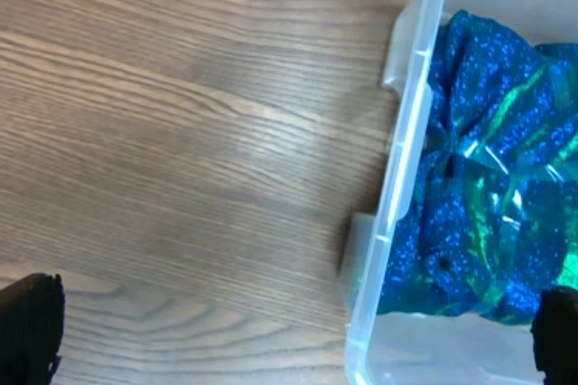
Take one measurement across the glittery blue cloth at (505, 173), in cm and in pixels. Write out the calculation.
True size ~ 18.8 cm
Edges: (477, 312), (532, 47)
Apparent size = sqrt((532 - 477)**2 + (312 - 47)**2) = 271 px
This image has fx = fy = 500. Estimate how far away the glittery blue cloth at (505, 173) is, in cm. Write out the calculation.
Distance from the camera = focal length * true size / apparent size = 500 * 18.8 / 271 = 34.7 cm
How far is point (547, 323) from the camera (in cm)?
9.3
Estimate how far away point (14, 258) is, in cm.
36.9
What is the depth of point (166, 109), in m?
0.39
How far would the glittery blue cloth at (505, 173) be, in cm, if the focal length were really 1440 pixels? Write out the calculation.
Distance from the camera = focal length * true size / apparent size = 1440 * 18.8 / 271 = 99.9 cm
